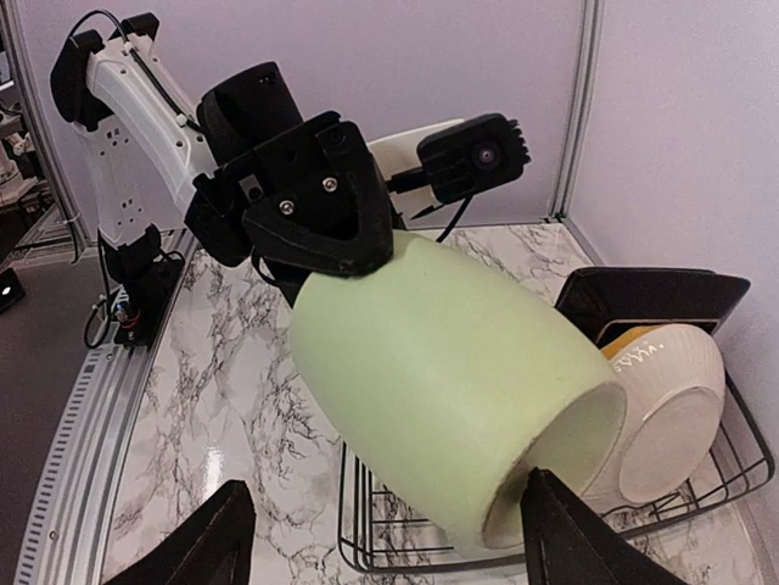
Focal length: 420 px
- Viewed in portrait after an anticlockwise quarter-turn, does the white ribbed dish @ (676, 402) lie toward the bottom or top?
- top
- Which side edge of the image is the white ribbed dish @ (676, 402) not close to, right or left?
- left
